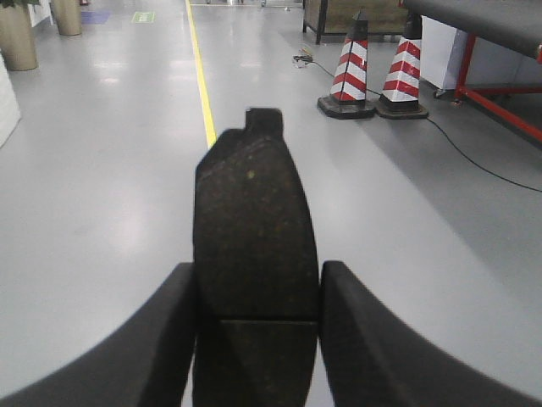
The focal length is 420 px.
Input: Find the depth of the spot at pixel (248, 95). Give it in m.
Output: approx. 3.21 meters
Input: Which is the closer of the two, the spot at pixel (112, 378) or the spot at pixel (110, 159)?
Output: the spot at pixel (112, 378)
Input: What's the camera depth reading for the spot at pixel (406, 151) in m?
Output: approx. 2.49 meters
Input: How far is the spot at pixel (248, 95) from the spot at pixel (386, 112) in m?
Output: approx. 1.03 meters
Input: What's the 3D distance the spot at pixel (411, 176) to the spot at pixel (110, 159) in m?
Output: approx. 1.62 meters
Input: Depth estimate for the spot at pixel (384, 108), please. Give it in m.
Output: approx. 2.99 meters
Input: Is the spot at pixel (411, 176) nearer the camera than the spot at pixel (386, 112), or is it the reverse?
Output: the spot at pixel (411, 176)
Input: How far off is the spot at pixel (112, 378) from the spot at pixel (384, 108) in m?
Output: approx. 3.12 meters
